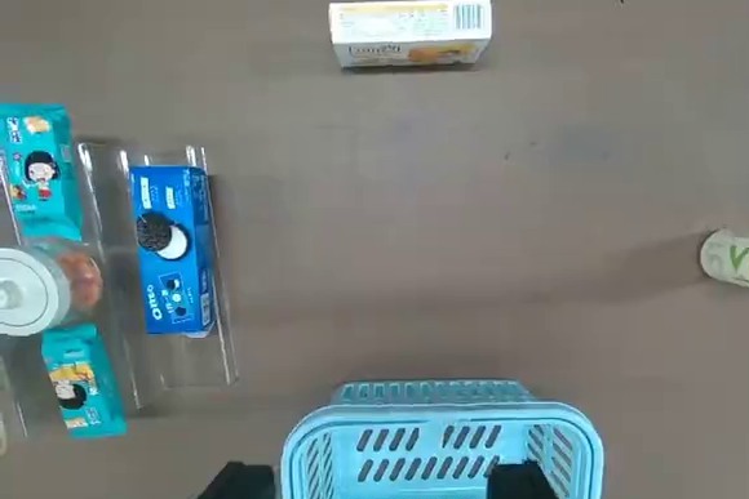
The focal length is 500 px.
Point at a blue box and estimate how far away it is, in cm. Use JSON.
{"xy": [171, 194], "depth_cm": 51.0}
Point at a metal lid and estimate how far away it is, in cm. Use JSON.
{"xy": [35, 290], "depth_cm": 43.5}
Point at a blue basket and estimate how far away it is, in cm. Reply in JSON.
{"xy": [385, 467], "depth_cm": 68.3}
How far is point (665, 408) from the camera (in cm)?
69.0
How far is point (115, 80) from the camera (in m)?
0.558
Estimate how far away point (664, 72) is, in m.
0.592
